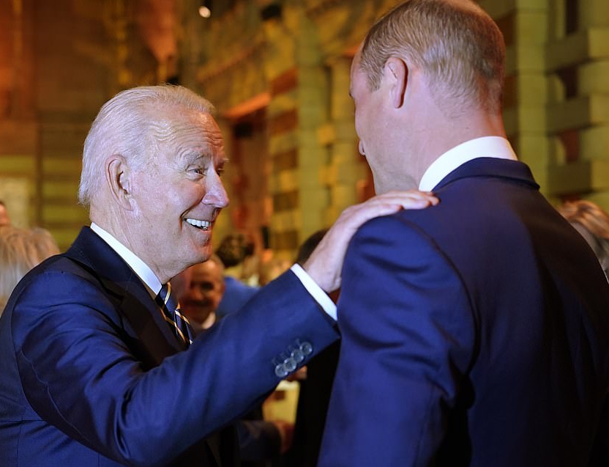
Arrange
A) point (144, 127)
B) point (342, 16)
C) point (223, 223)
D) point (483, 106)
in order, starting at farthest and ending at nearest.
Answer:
point (223, 223)
point (342, 16)
point (144, 127)
point (483, 106)

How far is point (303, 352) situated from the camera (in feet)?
5.27

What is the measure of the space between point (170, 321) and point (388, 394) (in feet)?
2.86

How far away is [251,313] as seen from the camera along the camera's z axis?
1.62 meters

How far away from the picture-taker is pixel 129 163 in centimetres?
209

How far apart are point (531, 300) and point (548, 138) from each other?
5.15 m

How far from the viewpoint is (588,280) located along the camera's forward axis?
1.64 metres

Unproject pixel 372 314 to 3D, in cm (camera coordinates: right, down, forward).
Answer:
(10, 12, 136)

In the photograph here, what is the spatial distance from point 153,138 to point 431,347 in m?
1.00

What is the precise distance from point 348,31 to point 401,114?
26.0 ft

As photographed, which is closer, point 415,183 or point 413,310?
point 413,310

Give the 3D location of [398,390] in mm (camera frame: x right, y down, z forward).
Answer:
(134, 224, 1313)

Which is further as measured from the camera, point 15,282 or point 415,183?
point 15,282

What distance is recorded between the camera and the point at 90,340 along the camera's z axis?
1.68 m

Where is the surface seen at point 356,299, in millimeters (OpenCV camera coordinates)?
(78, 100, 1392)

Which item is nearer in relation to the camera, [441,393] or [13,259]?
[441,393]

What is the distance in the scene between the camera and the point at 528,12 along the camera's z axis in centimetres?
629

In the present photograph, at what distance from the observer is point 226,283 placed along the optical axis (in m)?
6.57

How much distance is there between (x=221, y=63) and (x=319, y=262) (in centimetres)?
1199

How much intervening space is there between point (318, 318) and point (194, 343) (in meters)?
0.23

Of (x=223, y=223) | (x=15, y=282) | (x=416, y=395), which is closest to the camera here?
(x=416, y=395)

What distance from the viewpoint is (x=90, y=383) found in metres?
1.63

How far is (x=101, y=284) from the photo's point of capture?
1.91m
